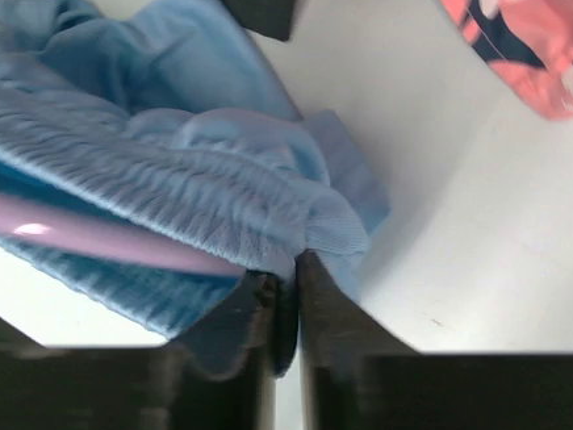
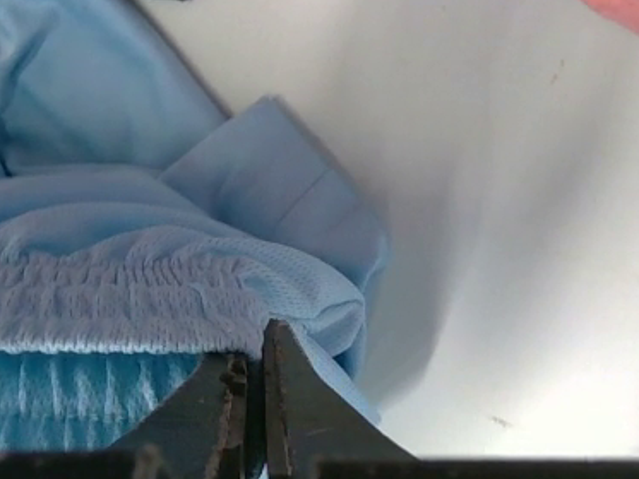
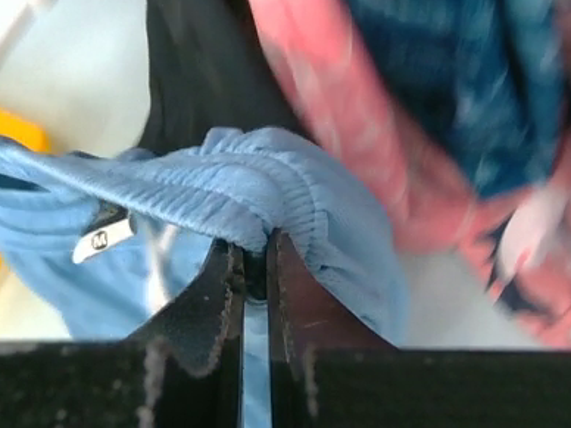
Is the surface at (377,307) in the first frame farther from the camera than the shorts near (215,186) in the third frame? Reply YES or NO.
YES
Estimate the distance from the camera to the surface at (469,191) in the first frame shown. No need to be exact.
32 centimetres
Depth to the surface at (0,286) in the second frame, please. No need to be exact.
15 centimetres
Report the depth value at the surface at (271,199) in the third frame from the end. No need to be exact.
15 centimetres
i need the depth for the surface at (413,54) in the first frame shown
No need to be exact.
32 centimetres
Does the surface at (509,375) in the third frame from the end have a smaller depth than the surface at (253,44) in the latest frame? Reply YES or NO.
YES
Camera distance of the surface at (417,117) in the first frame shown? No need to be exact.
32 centimetres
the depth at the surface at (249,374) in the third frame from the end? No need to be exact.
7 centimetres
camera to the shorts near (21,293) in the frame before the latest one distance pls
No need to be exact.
15 centimetres
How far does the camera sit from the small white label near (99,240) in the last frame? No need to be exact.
25 centimetres
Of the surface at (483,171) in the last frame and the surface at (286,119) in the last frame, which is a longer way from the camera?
The surface at (483,171) in the last frame
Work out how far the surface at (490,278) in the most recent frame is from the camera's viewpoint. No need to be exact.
46 centimetres
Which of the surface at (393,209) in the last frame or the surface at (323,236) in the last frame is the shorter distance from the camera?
The surface at (323,236) in the last frame
